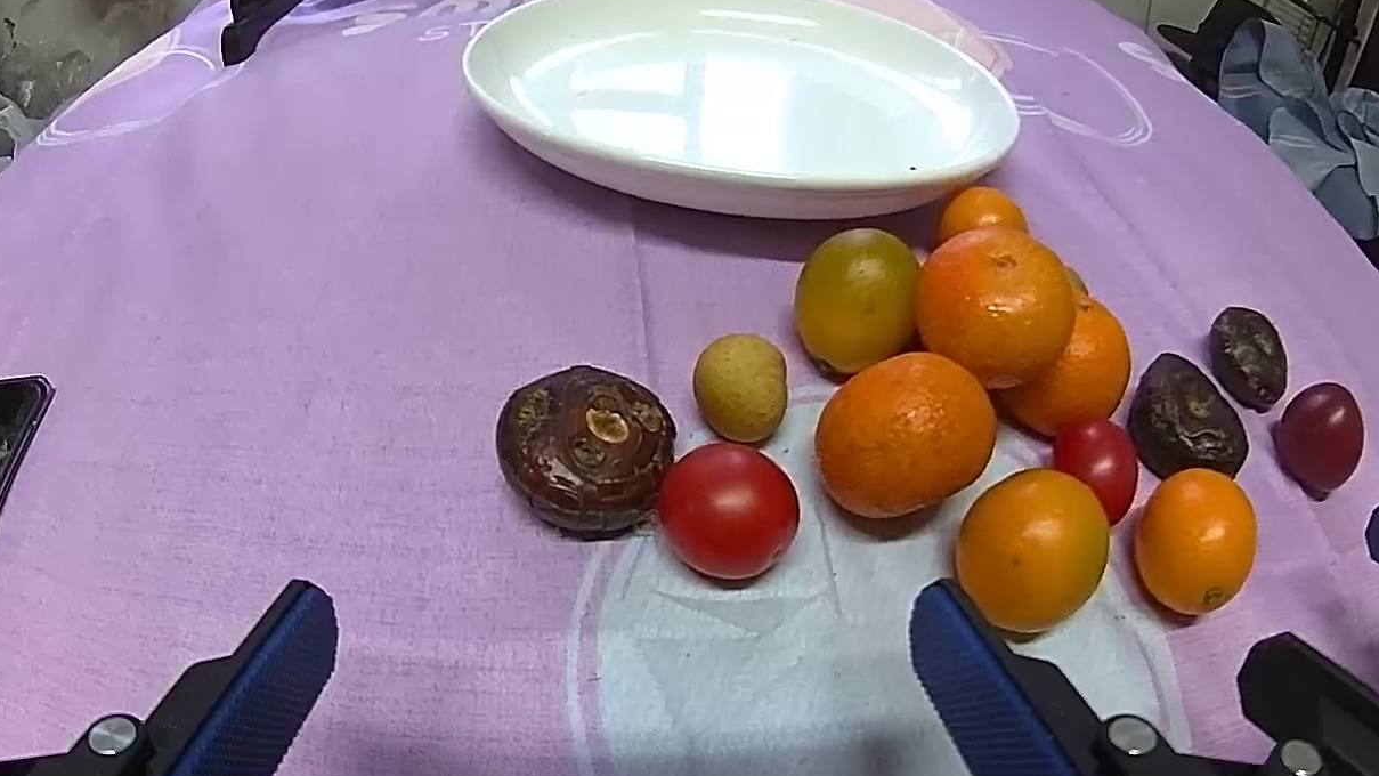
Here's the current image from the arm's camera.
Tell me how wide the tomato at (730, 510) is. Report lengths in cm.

Approximately 3.1 cm.

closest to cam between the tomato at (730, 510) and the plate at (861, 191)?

The tomato.

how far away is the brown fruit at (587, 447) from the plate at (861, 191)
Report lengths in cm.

Approximately 12.6 cm.

